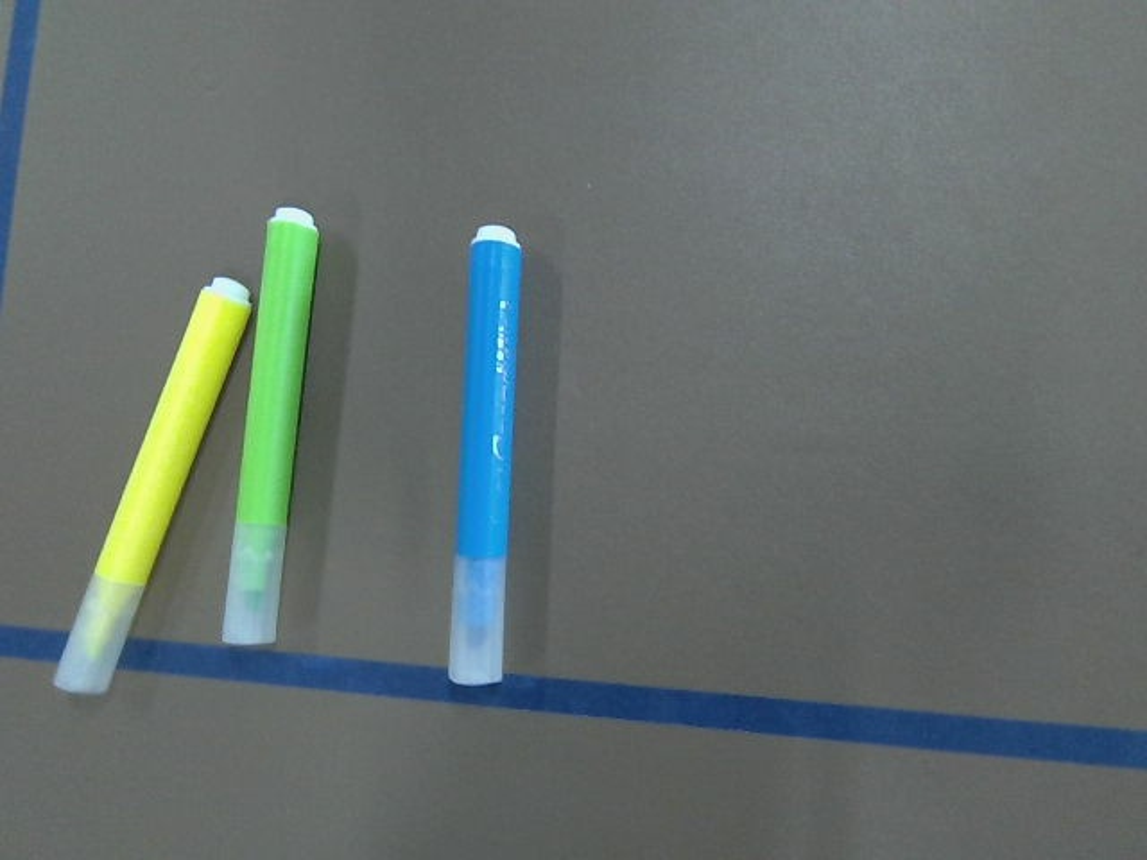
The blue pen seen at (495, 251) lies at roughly 24.5 cm from the camera.
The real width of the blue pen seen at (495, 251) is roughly 1.5 cm.
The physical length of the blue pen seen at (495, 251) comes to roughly 13.4 cm.
